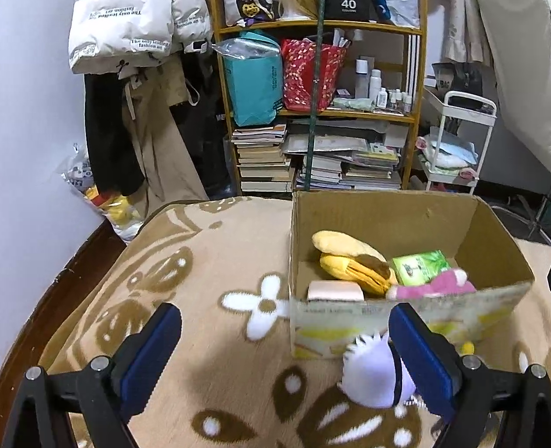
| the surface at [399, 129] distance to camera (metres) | 0.896 |
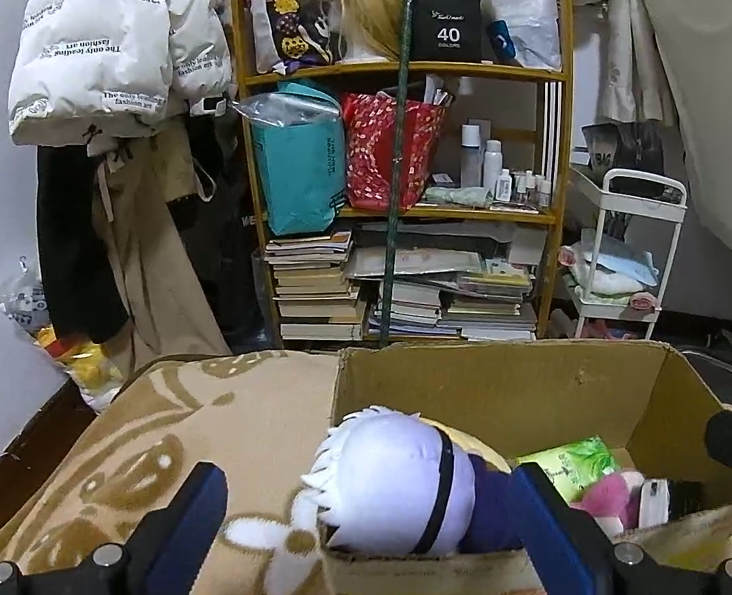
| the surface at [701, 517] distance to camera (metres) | 0.125 |
